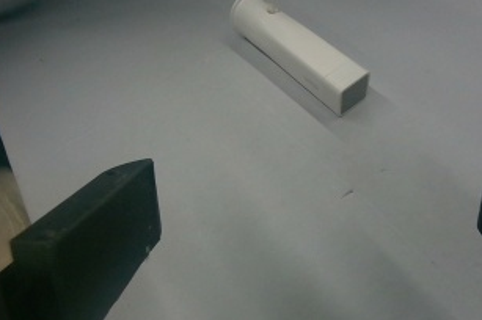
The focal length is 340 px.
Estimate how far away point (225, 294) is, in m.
0.131
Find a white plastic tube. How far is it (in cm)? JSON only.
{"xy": [327, 72], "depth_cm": 15.9}
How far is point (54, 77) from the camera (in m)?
0.216
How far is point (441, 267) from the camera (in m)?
0.126
